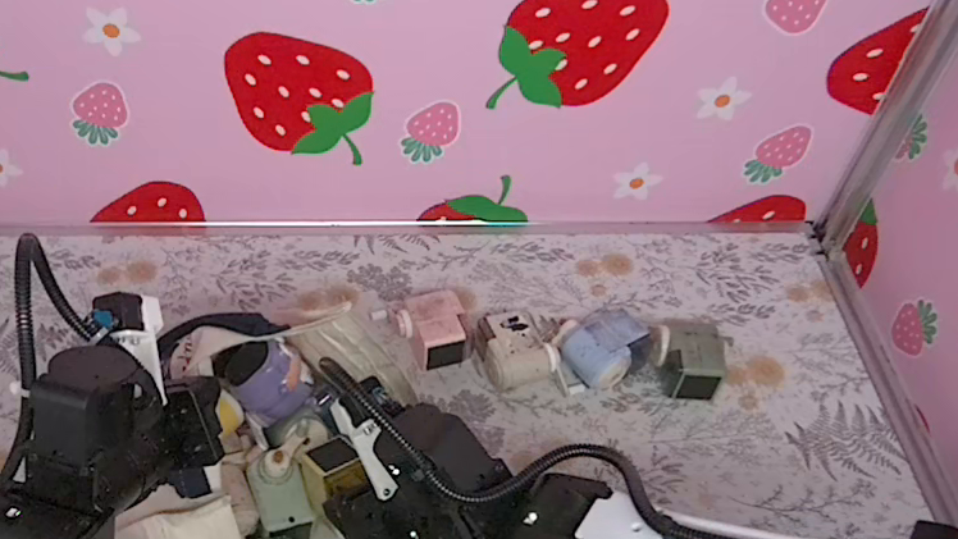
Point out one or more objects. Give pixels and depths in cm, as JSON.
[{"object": "pink pencil sharpener", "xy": [437, 315], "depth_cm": 107.6}]
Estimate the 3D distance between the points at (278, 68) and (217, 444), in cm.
54.2
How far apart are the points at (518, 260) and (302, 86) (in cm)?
35.6
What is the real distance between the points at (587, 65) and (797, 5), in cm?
23.1
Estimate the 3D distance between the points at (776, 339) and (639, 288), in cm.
17.0
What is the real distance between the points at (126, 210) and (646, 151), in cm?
68.6
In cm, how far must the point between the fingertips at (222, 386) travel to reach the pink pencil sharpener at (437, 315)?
34.3
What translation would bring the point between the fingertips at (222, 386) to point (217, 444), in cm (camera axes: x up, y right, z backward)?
-3.8, 0.9, 10.1
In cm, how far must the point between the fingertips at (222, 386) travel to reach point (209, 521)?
12.4
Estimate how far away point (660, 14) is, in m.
1.04
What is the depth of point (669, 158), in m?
1.20
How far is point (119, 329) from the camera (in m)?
0.70
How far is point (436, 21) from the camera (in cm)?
104.7
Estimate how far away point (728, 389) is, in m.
1.07
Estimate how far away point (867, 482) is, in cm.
100.5
